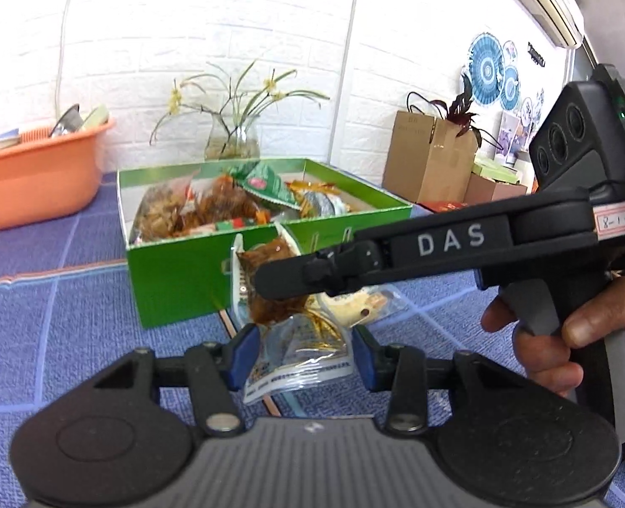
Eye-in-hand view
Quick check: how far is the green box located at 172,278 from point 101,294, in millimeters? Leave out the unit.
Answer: 94
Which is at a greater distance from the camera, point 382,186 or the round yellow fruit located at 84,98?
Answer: No round yellow fruit visible.
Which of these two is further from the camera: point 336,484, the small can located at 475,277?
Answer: No small can in view.
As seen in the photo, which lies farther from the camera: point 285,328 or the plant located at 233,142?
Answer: plant located at 233,142
